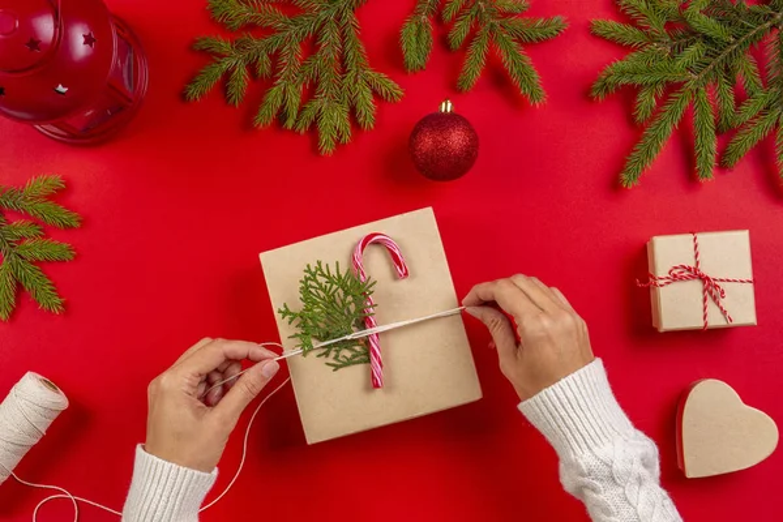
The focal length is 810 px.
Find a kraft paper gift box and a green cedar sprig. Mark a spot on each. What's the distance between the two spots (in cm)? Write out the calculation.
Kraft paper gift box: at (405, 350), depth ≈ 81.6 cm
Green cedar sprig: at (330, 313), depth ≈ 80.3 cm
Offset across the image ≈ 8.3 cm
Depth offset = 81.6 − 80.3 = 1.3 cm
Distance = √(offset across the image² + depth offset²) = √(8.3² + 1.3²) = 8.4 cm
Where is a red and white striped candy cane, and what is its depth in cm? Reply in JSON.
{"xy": [369, 303], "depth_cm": 80.6}
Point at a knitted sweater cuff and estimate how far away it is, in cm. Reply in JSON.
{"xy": [578, 413], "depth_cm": 75.3}
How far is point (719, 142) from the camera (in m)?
0.898
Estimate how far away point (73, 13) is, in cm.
74.0
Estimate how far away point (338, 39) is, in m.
0.872
